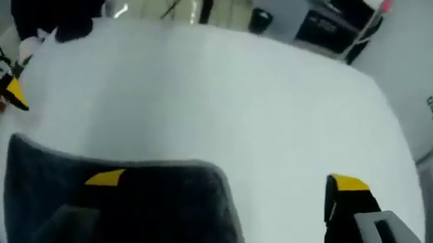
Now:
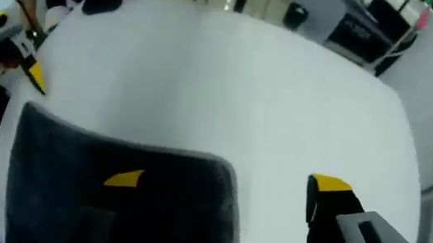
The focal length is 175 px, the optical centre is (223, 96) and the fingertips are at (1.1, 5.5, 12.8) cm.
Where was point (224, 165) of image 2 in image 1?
[214, 170]
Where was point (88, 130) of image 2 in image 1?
[75, 155]
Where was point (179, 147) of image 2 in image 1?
[165, 158]
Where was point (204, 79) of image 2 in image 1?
[180, 92]
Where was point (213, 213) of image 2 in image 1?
[210, 218]
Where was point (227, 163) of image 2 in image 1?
[216, 168]
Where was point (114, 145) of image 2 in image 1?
[102, 166]
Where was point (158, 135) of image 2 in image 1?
[144, 149]
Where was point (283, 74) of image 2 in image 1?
[256, 77]
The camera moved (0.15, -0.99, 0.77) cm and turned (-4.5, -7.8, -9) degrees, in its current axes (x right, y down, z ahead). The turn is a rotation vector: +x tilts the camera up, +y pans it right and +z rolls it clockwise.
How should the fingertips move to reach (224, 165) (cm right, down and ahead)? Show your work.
Same point in image 1: (214, 170)
Lens distortion: small
With the camera's turn undone = (214, 170) rotated by (4.5, 7.8, 9) degrees = (228, 154)
Parallax in y = 154 − 165 = -11 px
Pixels from centre = 154 − 96 = 58 px
Depth = (focal length × move down − pixels from centre × move ahead) ÷ parallax = (175 × (-0.99) − 58 × 0.77) ÷ (-11) = (-173.25 − 44.66) ÷ (-11) = -217.91 ÷ (-11) = 19.8 cm
Right of the camera ≈ 0.1 cm
Down from the camera ≈ 8.3 cm
From the fingertips = (right, down, depth) − fingertips = (0.1, 8.3, 19.8) − (1.1, 5.5, 12.8) = (-1.0, 2.8, 7.0) cm
If I closed now, would that point be between the fingertips? no
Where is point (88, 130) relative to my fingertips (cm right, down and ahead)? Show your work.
Same point in image 1: (75, 155)
Lens distortion: too large to triangulate
Depth ≈ 16.3 cm
Right of the camera ≈ -16.6 cm
Down from the camera ≈ 4.2 cm
From the fingertips = (right, down, depth) − fingertips = (-16.6, 4.2, 16.3) − (1.1, 5.5, 12.8) = (-17.7, -1.3, 3.5) cm
If I closed now, would that point be between the fingertips? no
